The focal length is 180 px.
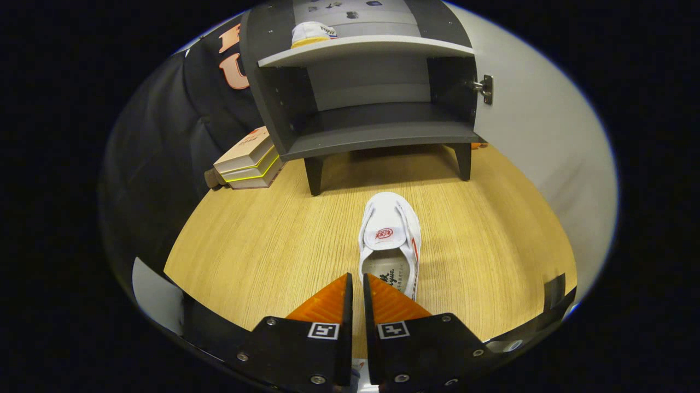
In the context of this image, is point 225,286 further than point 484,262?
Yes

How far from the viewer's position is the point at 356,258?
245 millimetres

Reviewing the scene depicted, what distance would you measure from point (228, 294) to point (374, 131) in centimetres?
41.9

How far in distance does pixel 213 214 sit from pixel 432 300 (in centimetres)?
56.8

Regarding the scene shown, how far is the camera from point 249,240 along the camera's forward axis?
0.305 meters

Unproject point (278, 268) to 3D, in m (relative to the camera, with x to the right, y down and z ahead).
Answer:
(-0.123, 0.119, 0.251)

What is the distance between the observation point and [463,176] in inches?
12.46

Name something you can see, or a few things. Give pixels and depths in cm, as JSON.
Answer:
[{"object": "wooden floor", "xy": [262, 240], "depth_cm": 30.0}]

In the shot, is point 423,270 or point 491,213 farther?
point 491,213

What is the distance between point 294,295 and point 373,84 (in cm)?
57.9

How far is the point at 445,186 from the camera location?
0.320 metres

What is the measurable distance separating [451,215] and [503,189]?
0.164 meters

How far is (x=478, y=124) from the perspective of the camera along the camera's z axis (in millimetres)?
211

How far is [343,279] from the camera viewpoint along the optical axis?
5.19 inches

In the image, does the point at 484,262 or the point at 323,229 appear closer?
the point at 484,262

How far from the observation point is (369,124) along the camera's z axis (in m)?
0.301

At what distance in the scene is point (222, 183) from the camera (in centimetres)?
47.1

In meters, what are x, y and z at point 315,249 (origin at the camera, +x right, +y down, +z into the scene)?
(-0.063, 0.083, 0.269)
